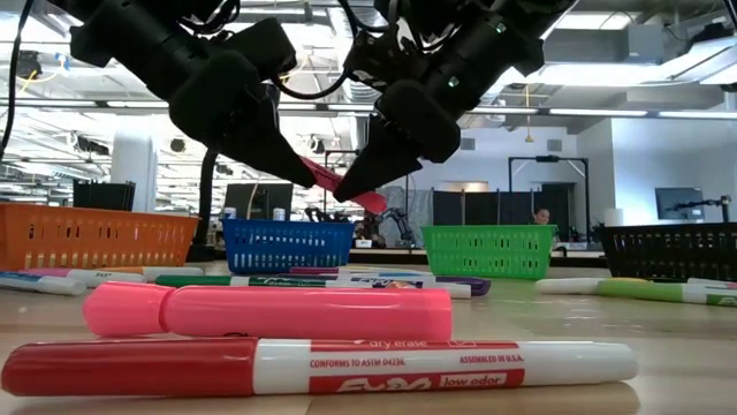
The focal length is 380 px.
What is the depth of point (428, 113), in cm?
24.8
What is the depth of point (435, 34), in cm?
34.0
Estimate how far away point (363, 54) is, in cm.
29.3
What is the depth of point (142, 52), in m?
0.287
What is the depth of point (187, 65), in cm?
29.1
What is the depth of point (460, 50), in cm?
31.1
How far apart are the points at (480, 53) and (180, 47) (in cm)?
23.9
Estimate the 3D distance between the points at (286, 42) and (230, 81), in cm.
9.3
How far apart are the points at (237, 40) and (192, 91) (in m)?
0.092
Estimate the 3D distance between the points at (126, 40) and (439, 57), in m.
0.244
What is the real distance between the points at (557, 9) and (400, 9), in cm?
13.2
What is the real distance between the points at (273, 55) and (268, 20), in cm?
2.8
